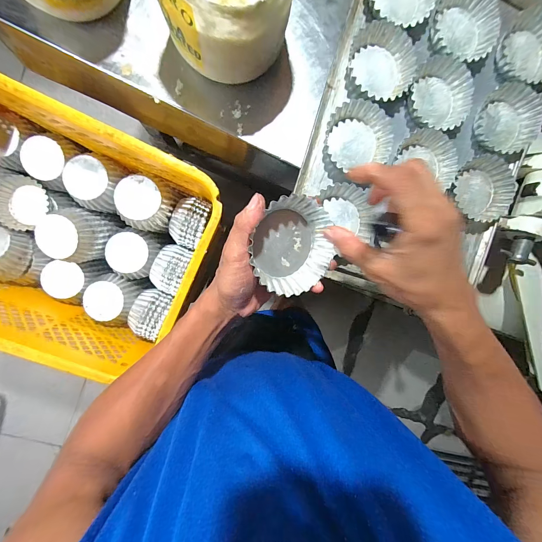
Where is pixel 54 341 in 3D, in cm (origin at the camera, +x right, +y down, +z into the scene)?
(-34.7, 11.2, 42.0)

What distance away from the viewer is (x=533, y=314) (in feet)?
1.763

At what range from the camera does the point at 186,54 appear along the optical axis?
0.365 meters

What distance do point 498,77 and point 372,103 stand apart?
23.4 cm

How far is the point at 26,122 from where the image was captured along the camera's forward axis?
1.716 ft

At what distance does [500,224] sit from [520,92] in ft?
0.688

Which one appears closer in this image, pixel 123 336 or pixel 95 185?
pixel 95 185

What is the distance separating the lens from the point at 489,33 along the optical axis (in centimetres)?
39.4

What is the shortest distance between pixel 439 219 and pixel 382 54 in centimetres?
34.2

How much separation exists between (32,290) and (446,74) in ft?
2.753

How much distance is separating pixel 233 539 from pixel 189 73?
1.739 ft

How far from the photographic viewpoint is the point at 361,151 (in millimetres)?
406

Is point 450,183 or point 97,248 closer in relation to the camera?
point 450,183

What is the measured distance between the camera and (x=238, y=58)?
1.118 feet

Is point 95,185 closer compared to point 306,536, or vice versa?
point 306,536

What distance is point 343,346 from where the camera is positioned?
1376 millimetres

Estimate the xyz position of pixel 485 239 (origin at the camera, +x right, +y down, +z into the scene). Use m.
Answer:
(0.354, -0.051, 0.433)

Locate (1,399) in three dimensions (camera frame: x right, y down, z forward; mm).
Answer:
(-1192, 570, 1161)

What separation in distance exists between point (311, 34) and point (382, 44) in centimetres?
11.0

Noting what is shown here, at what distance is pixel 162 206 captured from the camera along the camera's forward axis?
1.526 feet

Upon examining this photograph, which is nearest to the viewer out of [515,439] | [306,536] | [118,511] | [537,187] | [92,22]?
[306,536]

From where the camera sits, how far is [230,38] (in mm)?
306

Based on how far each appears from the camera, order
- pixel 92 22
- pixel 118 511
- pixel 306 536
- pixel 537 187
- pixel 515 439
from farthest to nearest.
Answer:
pixel 537 187, pixel 92 22, pixel 515 439, pixel 118 511, pixel 306 536
